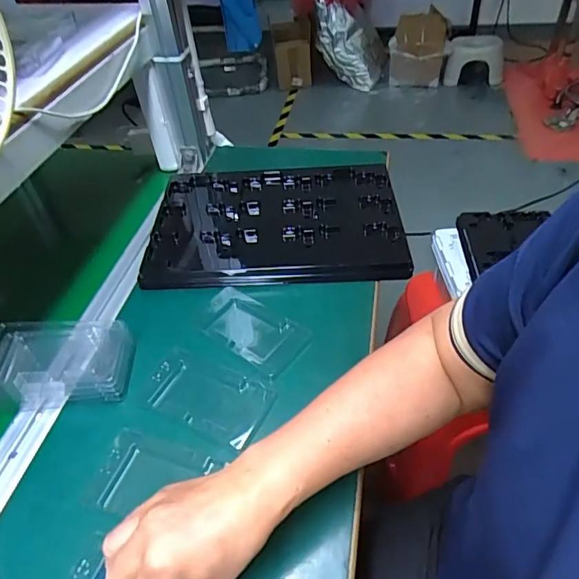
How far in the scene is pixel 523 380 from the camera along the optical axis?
25.4 cm

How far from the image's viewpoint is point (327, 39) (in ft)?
7.379

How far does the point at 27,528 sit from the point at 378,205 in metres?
0.526

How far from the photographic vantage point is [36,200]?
852 mm

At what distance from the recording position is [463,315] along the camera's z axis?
1.177 feet

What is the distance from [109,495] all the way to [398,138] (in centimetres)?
204.1

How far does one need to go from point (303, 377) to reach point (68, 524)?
242 mm

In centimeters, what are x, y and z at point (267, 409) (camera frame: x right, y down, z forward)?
(-2.1, 11.7, 46.3)

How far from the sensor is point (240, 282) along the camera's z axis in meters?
0.581

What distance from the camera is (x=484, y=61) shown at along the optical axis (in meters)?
2.174

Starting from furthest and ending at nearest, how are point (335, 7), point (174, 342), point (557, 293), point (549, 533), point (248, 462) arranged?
point (335, 7)
point (174, 342)
point (248, 462)
point (557, 293)
point (549, 533)

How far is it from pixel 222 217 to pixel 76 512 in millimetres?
407

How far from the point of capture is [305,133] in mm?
2293

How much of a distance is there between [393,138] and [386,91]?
1.164 feet

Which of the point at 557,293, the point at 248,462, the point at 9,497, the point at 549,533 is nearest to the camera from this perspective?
the point at 549,533

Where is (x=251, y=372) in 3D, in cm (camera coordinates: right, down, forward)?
(-3.9, 8.5, 48.6)

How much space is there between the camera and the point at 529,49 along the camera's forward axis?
2331 millimetres

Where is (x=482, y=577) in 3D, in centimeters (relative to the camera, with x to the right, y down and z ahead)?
(11.7, 17.5, 29.0)

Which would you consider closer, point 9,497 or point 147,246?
point 9,497

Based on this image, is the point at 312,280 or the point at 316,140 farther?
the point at 316,140

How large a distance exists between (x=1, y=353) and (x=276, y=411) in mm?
292

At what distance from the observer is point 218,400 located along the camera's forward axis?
46.8cm

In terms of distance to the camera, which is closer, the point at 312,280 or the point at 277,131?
the point at 312,280
